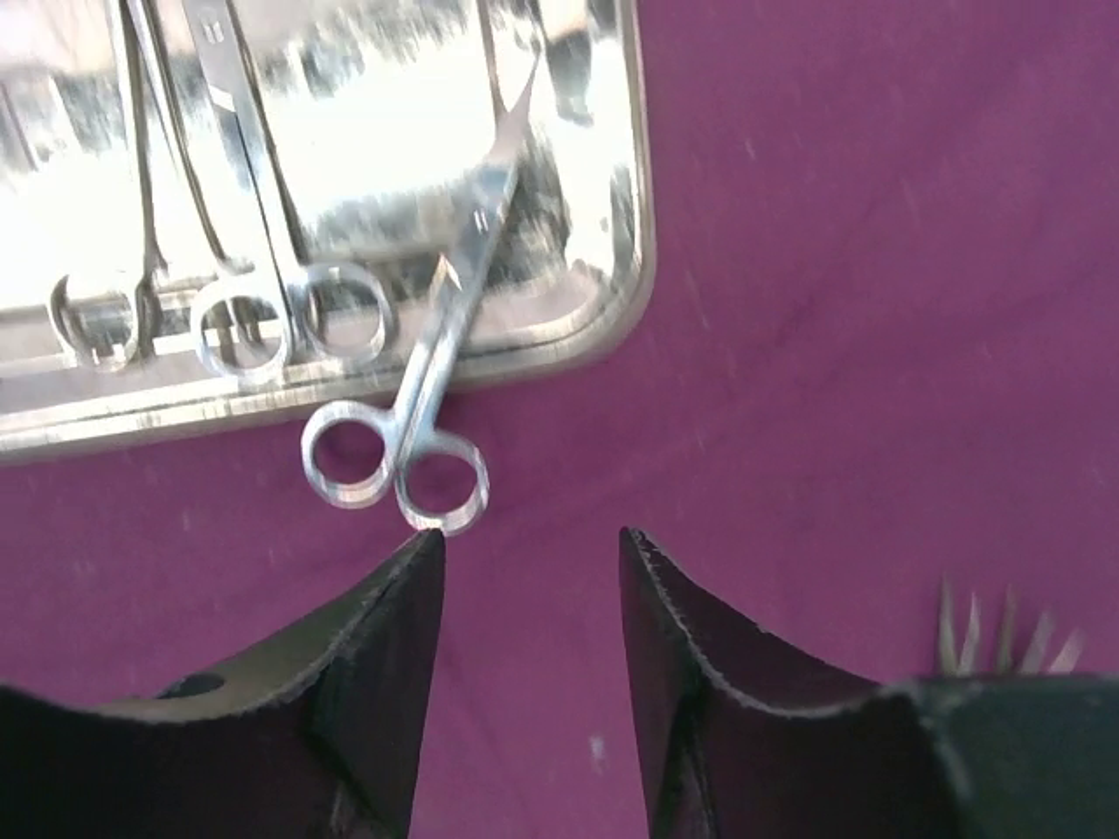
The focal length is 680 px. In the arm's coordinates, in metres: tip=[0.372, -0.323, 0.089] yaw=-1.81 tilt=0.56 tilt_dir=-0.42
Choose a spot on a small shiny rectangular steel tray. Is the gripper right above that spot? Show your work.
Small shiny rectangular steel tray: at (378, 88)
Where the gripper would land: (517, 437)
Gap right in the image ≈ -0.036 m
Gap up in the image ≈ 0.100 m
Image right, in the arm's axes = (cos(yaw), sin(yaw)) = (cos(-1.81), sin(-1.81)) = (-0.237, -0.972)
Image up, in the arm's axes = (-sin(yaw), cos(yaw)) = (0.972, -0.237)
Move = gap right × image right + gap up × image up = -0.036 × (-0.237, -0.972) + 0.100 × (0.972, -0.237) = (0.106, 0.011) m
New position = tip + move = (0.372, -0.323) + (0.106, 0.011) = (0.478, -0.312) m
Distance to move = √(0.106² + 0.011²) = 0.107 m
Lined up (within 0.02 m)? 0.107 ≥ 0.02, so no
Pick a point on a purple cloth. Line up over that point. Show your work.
Purple cloth: at (857, 406)
Where the gripper would land: (517, 437)
Gap right in the image ≈ 0.114 m
Gap up in the image ≈ 0.007 m
Image right, in the arm's axes = (cos(yaw), sin(yaw)) = (cos(-1.81), sin(-1.81)) = (-0.237, -0.972)
Image up, in the arm's axes = (-sin(yaw), cos(yaw)) = (0.972, -0.237)
Move = gap right × image right + gap up × image up = 0.114 × (-0.237, -0.972) + 0.007 × (0.972, -0.237) = (-0.020, -0.112) m
New position = tip + move = (0.372, -0.323) + (-0.020, -0.112) = (0.352, -0.435) m
Distance to move = √((-0.020)² + (-0.112)²) = 0.114 m
Lined up to begin with (within 0.02 m)? 0.114 ≥ 0.02, so no
